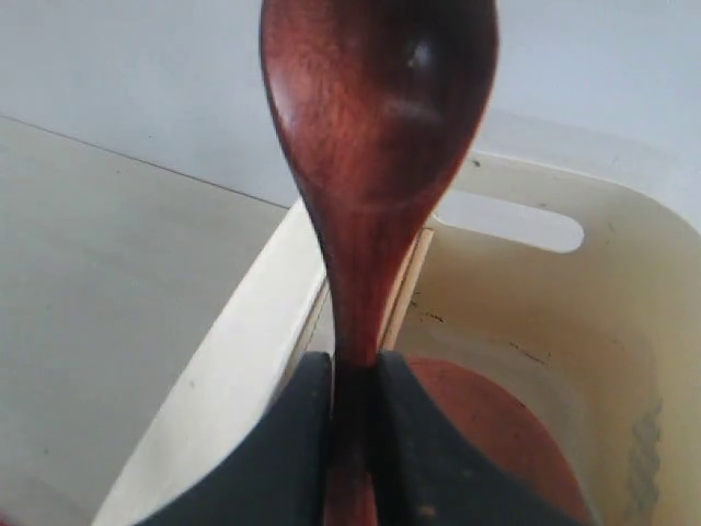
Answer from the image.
I need to know: is point (107,455) nearer the camera than the dark wooden spoon near (374,163) is? Return JSON. -> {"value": false}
